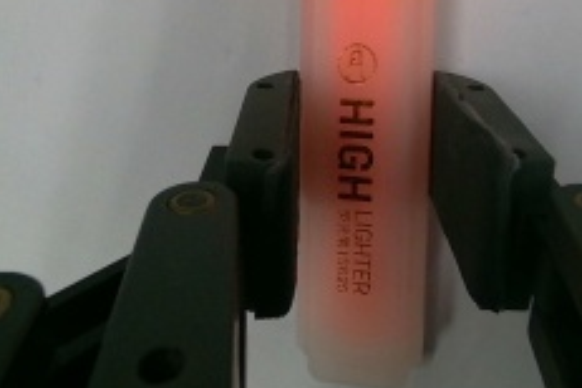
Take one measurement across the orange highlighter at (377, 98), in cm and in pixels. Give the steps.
Real size ≈ 2.0 cm
Opposite edges: (304, 96), (430, 100)
Apparent size = sqrt((430 - 304)^2 + (100 - 96)^2) = 126 px
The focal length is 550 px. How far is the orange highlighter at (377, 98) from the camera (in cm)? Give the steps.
Distance = focal length * real size / apparent size = 550 * 2.0 / 126 = 8.7 cm
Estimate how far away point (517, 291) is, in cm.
7.7
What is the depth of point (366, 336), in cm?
9.3
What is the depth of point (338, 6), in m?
0.083
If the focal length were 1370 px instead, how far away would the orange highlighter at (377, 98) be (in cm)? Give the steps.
Distance = focal length * real size / apparent size = 1370 * 2.0 / 126 = 21.7 cm
